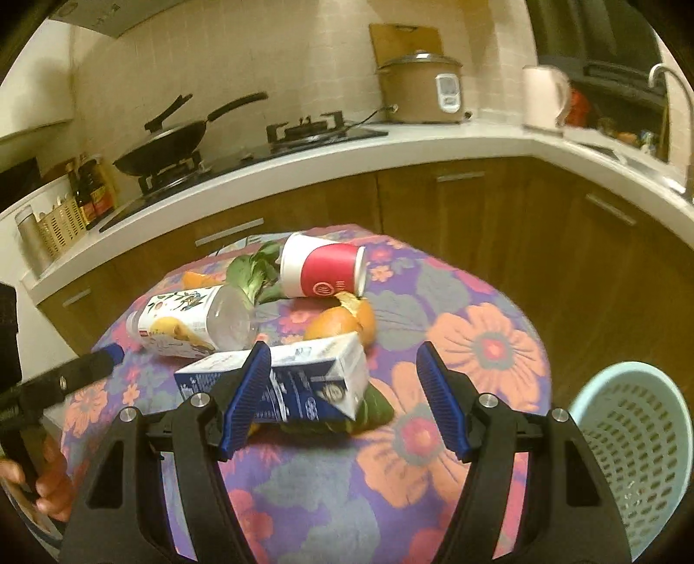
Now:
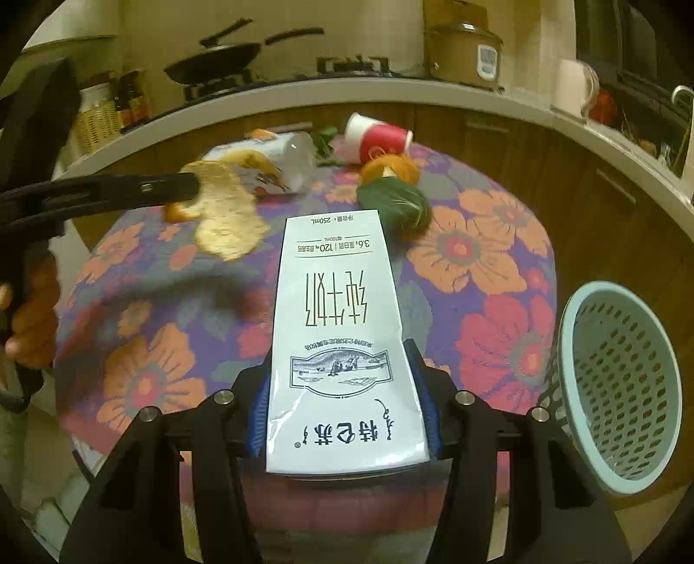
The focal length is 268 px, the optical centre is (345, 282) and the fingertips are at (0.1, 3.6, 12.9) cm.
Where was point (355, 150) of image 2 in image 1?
[297, 287]
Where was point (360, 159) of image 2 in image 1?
[305, 295]
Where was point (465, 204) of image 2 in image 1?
[435, 345]
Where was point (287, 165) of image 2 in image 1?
[213, 335]
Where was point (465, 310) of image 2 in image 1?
[418, 526]
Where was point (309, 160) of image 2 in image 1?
[247, 310]
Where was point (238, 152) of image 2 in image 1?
[167, 319]
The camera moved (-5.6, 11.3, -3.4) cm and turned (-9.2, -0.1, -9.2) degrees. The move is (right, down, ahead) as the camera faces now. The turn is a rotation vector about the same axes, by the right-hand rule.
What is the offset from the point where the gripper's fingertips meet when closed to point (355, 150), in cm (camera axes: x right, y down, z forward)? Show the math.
Same point in image 1: (297, 287)
Lens distortion: too large to triangulate
Estimated depth ≈ 29.3 cm
Right of the camera ≈ 1.1 cm
Down from the camera ≈ -15.8 cm
Offset = (right, down, depth) - fingertips = (1.1, -15.8, 29.3) - (0.1, 3.6, 12.9) = (1.0, -19.4, 16.4) cm
Would closing now pinch that exact spot? no
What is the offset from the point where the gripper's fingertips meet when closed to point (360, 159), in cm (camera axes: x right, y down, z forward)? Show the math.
Same point in image 1: (305, 295)
Lens distortion: too large to triangulate
Estimated depth ≈ 30.2 cm
Right of the camera ≈ 1.7 cm
Down from the camera ≈ -15.0 cm
Offset = (right, down, depth) - fingertips = (1.7, -15.0, 30.2) - (0.1, 3.6, 12.9) = (1.6, -18.6, 17.3) cm
Would closing now pinch that exact spot? no
